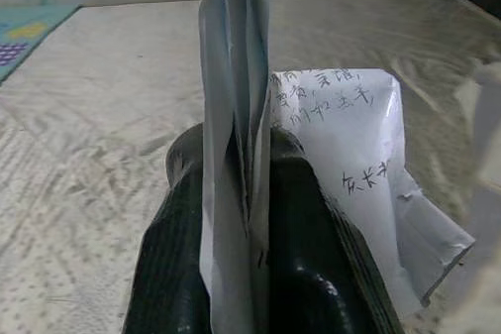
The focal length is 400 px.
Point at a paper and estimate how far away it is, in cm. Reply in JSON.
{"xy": [335, 150], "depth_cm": 11.4}
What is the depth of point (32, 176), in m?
0.675
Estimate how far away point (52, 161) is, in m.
0.706
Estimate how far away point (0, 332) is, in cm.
45.1
